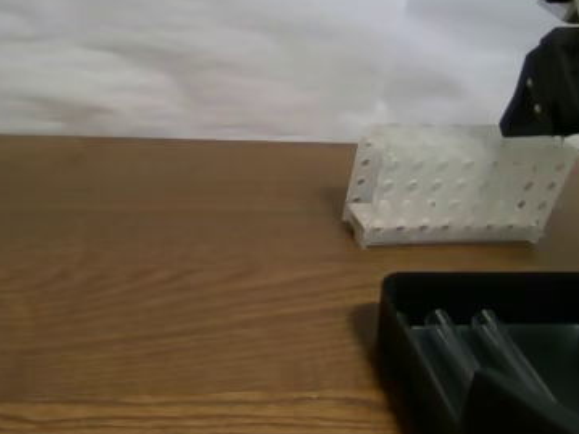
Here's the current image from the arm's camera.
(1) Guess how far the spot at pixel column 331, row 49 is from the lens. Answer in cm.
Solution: Estimated at 61 centimeters.
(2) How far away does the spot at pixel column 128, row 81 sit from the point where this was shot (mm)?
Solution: That's 575 millimeters.
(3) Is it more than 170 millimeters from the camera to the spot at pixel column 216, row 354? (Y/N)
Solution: Y
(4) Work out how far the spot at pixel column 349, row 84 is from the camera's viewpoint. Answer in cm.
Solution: About 64 centimeters.
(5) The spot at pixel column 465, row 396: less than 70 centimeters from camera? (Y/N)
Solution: Y
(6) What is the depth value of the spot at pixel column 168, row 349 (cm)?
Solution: Looks like 33 centimeters.
